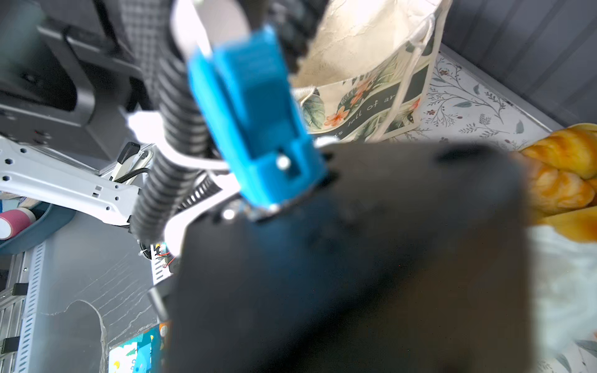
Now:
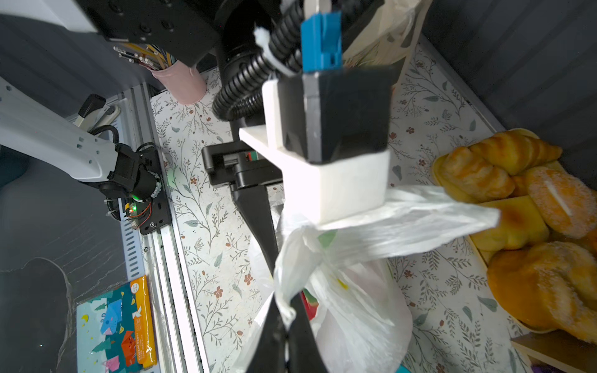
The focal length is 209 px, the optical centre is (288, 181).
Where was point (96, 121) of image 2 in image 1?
[132, 166]
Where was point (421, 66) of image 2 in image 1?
[445, 74]
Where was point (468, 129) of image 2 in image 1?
[515, 132]
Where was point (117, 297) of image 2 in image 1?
[147, 342]
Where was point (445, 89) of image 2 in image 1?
[477, 93]
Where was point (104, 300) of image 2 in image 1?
[134, 345]
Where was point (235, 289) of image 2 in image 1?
hidden
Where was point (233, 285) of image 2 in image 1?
hidden
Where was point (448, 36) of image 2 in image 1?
[472, 39]
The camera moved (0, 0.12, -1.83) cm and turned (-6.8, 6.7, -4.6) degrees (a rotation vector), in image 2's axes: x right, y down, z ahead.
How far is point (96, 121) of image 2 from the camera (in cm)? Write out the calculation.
Same point in image 1: (132, 166)
Lens distortion: small
With the camera's turn undone = (132, 166) rotated by (6.8, -6.7, 4.6) degrees = (89, 123)
Shift in x = 89 - 96 = -7 px, too small to triangulate
Depth ≈ 55.0 cm
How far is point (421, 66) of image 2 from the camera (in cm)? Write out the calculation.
Same point in image 1: (445, 74)
Lens distortion: small, but non-square pixels can throw off triangulation
Depth ≈ 51.2 cm
